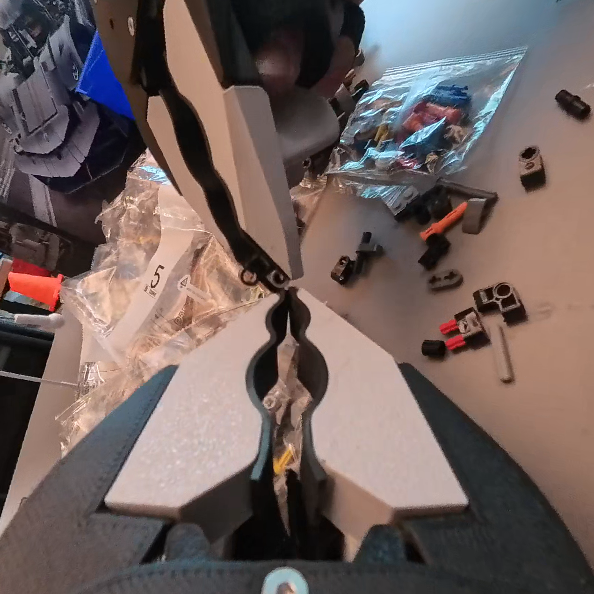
Find the depth of the spot at [202, 504]. Answer in cm. No need to be exact. Answer: 6
By how much does the camera's distance to the spot at [451, 0] exceed its distance to the spot at [451, 109] (cm)? No need to be exact. Answer: 4
Which of the spot at [91, 35] and the spot at [250, 203] is at the greater distance from the camera? Answer: spot at [91, 35]
Note to self: check how much farther the spot at [177, 98] is from the camera than the spot at [313, 572]. Answer in cm. No need to be exact. Answer: 11
how far away is the spot at [91, 35] from the spot at [202, 504]
Answer in cm. No need to be exact. Answer: 65
Please estimate how far the spot at [250, 203] lies from the spot at [177, 98]. Answer in cm. No need to be exact. Answer: 6
